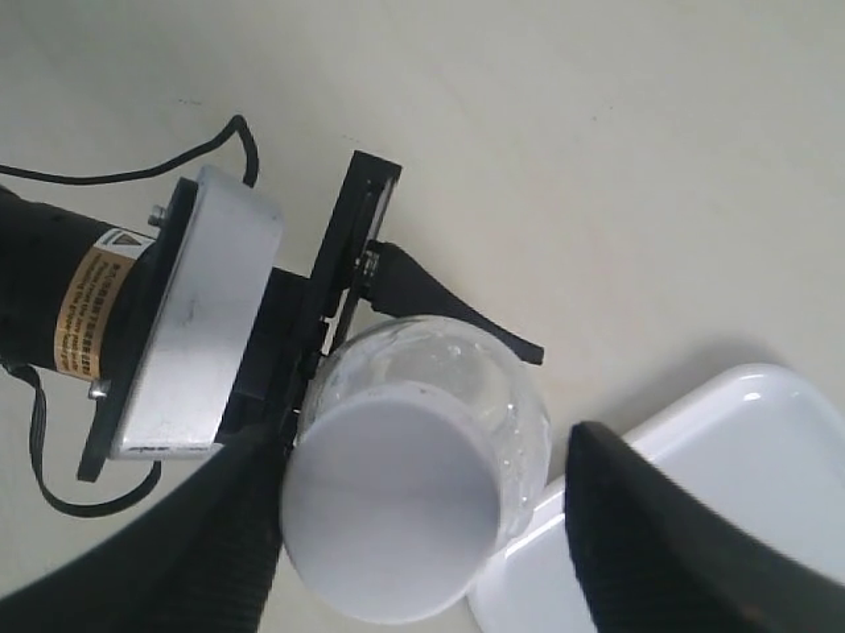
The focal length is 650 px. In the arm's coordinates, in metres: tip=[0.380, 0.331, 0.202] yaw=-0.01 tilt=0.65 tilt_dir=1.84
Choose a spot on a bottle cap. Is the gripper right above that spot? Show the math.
Bottle cap: pixel (396, 508)
Going straight down, the gripper lands at: (429, 472)
Error right in the picture ≈ -0.001 m
Error up in the picture ≈ -0.005 m
Picture right, in the arm's axes = (cos(yaw), sin(yaw)) = (cos(-0.01), sin(-0.01)) = (1.000, -0.010)
Picture up, in the arm's axes = (-sin(yaw), cos(yaw)) = (0.010, 1.000)
Move = error right × picture right + error up × picture up = -0.001 × (1.000, -0.010) + (-0.005) × (0.010, 1.000) = (-0.001, -0.005) m
New position = tip + move = (0.380, 0.331) + (-0.001, -0.005) = (0.379, 0.326) m
Distance to move = √((-0.001)² + (-0.005)²) = 0.005 m
Lined up (within 0.02 m)? 0.005 < 0.02, so yes
